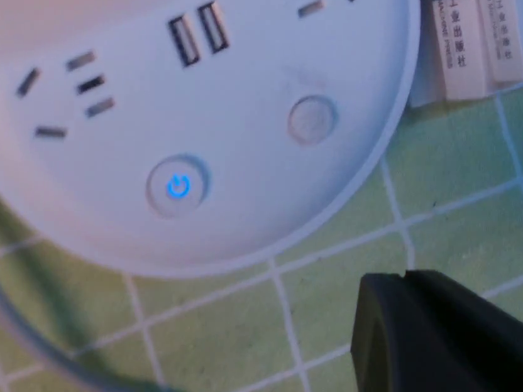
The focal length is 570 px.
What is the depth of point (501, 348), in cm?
8.8
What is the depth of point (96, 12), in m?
0.155
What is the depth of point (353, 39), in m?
0.170
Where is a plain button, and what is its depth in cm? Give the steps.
Pixel: (312, 119)
Edges: (305, 144), (318, 97)
Size in pixels = sqrt((318 - 305)^2 + (144 - 97)^2) = 49 px
True size: about 1.5 cm
Depth = focal length * true size / size in pixels = 570 * 1.5 / 49 = 17.4 cm
